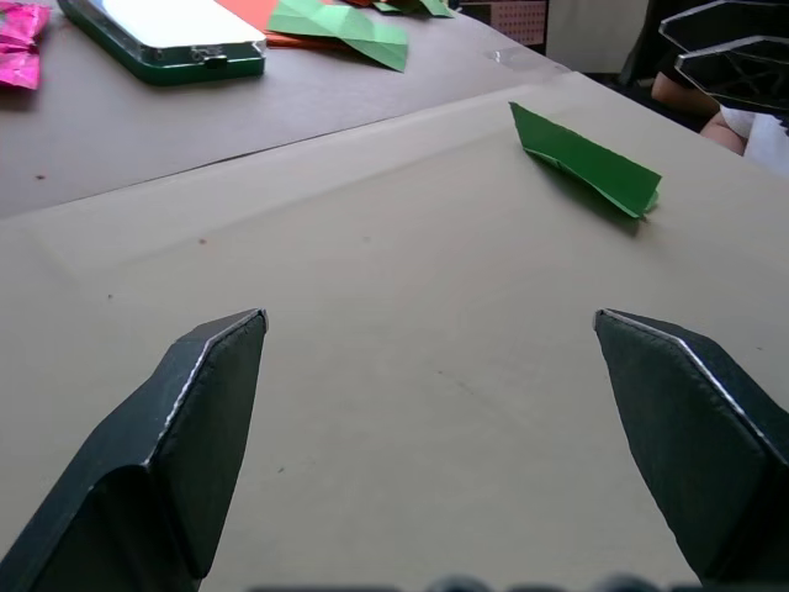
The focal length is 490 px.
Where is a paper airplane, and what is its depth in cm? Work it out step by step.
Location: (588, 162)
Edge pixels: (570, 176), (589, 140)
Size in the image = sqrt((589 - 570)^2 + (176 - 140)^2) = 41 px
Real size ≈ 3.0 cm
Distance = focal length * real size / size in the image = 490 * 3.0 / 41 = 35.9 cm
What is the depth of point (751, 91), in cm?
21.3
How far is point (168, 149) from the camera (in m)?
0.313
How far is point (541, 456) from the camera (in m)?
0.208
